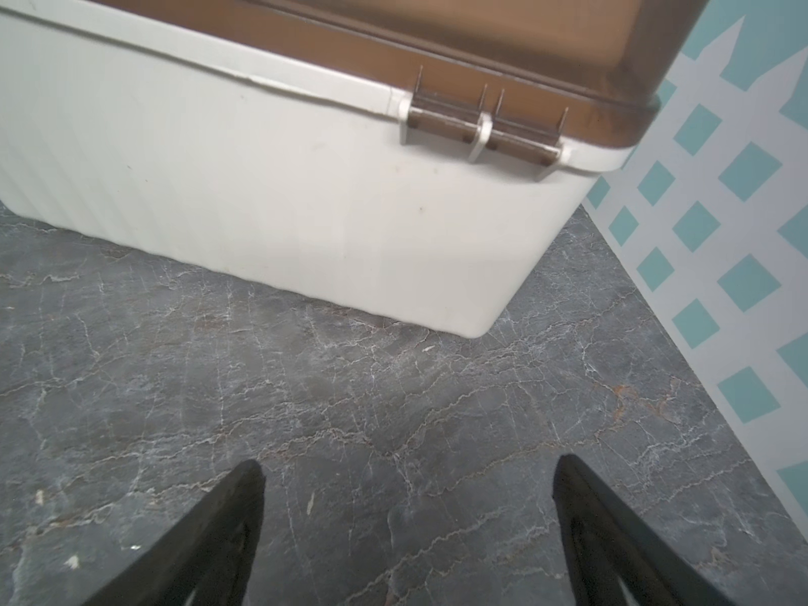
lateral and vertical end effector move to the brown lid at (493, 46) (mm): 29 to the right, 106 up
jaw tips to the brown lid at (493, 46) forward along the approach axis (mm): 74
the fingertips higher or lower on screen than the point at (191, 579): higher
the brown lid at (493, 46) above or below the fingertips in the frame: above
